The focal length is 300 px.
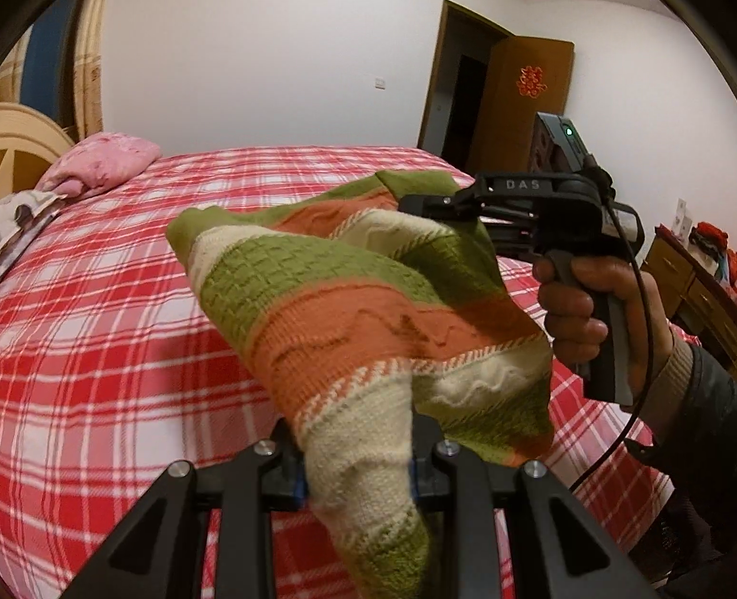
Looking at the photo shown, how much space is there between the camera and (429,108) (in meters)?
2.200

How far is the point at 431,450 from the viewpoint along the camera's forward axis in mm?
80

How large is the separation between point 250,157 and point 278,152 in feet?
0.440

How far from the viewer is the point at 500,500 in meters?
0.063

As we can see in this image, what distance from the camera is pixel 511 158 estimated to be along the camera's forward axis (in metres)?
2.312

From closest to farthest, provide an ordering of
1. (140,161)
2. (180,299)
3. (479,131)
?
(180,299), (140,161), (479,131)

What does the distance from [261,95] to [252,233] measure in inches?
82.98

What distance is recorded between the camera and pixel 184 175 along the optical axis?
721 mm

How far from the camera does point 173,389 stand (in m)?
0.201

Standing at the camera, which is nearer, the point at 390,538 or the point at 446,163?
the point at 390,538

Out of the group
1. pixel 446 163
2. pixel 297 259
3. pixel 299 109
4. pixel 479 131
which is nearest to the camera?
pixel 297 259

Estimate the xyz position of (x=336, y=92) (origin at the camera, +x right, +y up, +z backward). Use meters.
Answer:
(-0.219, 1.574, -1.795)

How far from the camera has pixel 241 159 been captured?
35.57 inches

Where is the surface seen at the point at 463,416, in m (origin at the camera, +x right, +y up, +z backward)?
(0.050, -0.060, -0.136)

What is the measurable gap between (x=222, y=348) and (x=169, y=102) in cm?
202.3

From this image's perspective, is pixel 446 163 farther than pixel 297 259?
Yes

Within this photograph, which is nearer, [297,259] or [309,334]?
[309,334]

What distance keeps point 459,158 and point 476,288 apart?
14.130 feet

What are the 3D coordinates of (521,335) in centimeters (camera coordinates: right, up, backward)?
(9.1, -2.0, -15.6)

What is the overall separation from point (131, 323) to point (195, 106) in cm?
193.0

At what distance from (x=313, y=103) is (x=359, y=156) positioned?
115.0 centimetres

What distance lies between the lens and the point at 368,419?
7.8cm

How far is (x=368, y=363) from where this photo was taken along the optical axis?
8.7 centimetres
